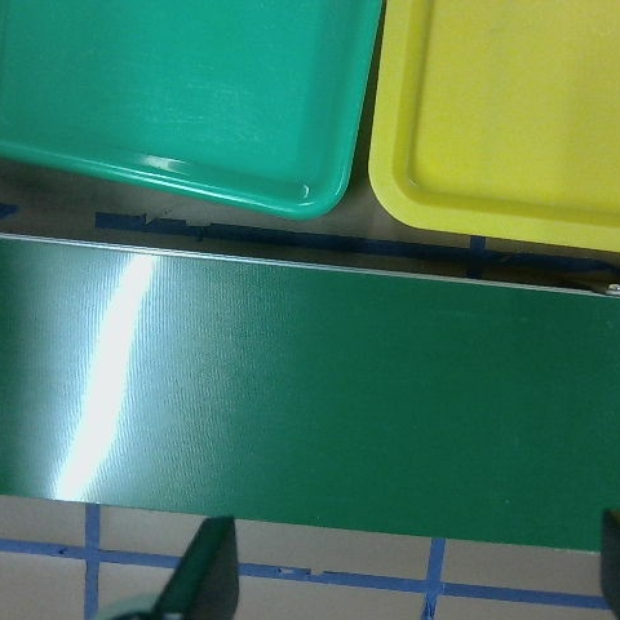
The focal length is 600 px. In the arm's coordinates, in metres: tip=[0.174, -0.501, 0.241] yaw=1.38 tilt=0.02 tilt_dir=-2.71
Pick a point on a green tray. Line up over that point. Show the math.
Green tray: at (226, 102)
Going straight down, the gripper lands at: (396, 384)
Offset right in the picture ≈ -0.101 m
Offset up in the picture ≈ 0.168 m
Picture right, in the arm's axes = (cos(yaw), sin(yaw)) = (cos(1.38), sin(1.38)) = (0.190, 0.982)
Picture up, in the arm's axes = (-sin(yaw), cos(yaw)) = (-0.982, 0.190)
Move = offset right × picture right + offset up × picture up = -0.101 × (0.190, 0.982) + 0.168 × (-0.982, 0.190) = (-0.184, -0.067) m
Target = tip + move = (0.174, -0.501) + (-0.184, -0.067) = (-0.010, -0.568) m
Distance to move = √((-0.184)² + (-0.067)²) = 0.196 m
Already lined up (within 0.02 m)? 0.196 ≥ 0.02, so no
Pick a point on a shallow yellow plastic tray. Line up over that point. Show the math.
Shallow yellow plastic tray: at (614, 125)
Going straight down, the gripper lands at: (396, 384)
Offset right in the picture ≈ 0.138 m
Offset up in the picture ≈ 0.148 m
Picture right, in the arm's axes = (cos(yaw), sin(yaw)) = (cos(1.38), sin(1.38)) = (0.190, 0.982)
Picture up, in the arm's axes = (-sin(yaw), cos(yaw)) = (-0.982, 0.190)
Move = offset right × picture right + offset up × picture up = 0.138 × (0.190, 0.982) + 0.148 × (-0.982, 0.190) = (-0.119, 0.164) m
Target = tip + move = (0.174, -0.501) + (-0.119, 0.164) = (0.055, -0.337) m
Distance to move = √((-0.119)² + 0.164²) = 0.203 m
Already lined up (within 0.02 m)? 0.203 ≥ 0.02, so no
